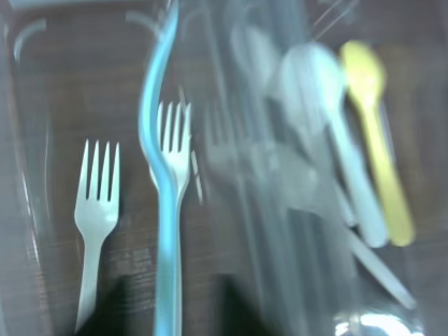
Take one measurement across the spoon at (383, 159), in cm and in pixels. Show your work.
True span: about 16.1 cm
Opposite edges: (357, 40), (403, 245)
Span in pixels = sqrt((403 - 357)^2 + (245 - 40)^2) = 210 px
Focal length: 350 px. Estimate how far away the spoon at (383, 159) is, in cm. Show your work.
Distance = focal length * true span / span in pixels = 350 * 16.1 / 210 = 26.8 cm
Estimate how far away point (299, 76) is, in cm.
24.3
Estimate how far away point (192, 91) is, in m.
0.248
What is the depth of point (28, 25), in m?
0.232
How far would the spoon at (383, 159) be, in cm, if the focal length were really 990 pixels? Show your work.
Distance = focal length * true span / span in pixels = 990 * 16.1 / 210 = 75.9 cm
